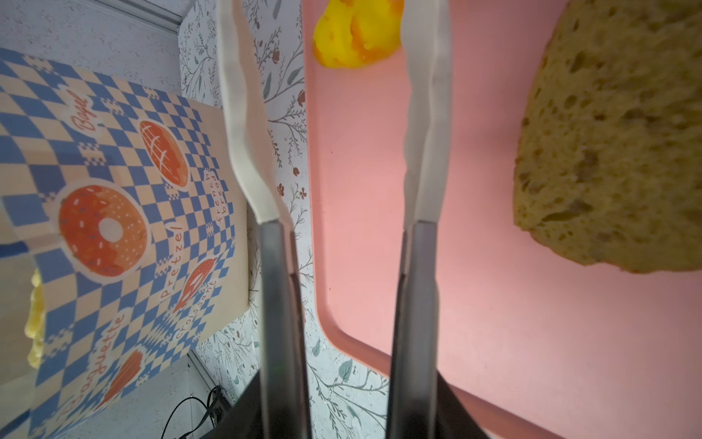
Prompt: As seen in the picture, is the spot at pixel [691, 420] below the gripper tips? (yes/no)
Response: yes

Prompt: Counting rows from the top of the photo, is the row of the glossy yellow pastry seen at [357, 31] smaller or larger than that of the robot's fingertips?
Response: smaller

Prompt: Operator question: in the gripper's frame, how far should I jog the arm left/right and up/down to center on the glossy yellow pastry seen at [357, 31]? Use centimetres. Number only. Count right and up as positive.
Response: [0.8, 11.6]

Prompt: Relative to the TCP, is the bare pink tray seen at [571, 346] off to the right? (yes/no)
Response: yes

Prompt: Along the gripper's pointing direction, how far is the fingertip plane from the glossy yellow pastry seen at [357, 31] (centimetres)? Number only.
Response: 13.7

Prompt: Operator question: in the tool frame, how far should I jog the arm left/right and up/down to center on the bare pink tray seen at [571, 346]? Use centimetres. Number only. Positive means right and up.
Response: [11.8, -2.8]

